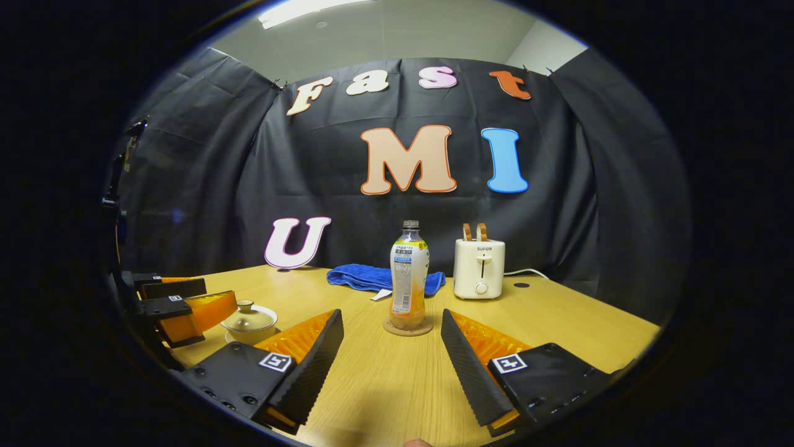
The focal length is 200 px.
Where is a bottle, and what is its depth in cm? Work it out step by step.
Pixel: (409, 259)
Edges: (391, 275), (426, 275)
Size in pixels = 426 - 391 = 35 px
Physical size ~ 5.7 cm
Distance from the camera = focal length * physical size / size in pixels = 200 * 5.7 / 35 = 32.6 cm
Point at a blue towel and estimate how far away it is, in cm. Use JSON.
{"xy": [362, 277], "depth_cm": 60.6}
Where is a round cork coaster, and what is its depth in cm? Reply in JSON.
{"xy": [425, 325], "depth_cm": 34.3}
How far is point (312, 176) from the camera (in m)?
0.881
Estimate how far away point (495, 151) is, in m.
0.681
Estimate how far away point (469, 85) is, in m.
0.675
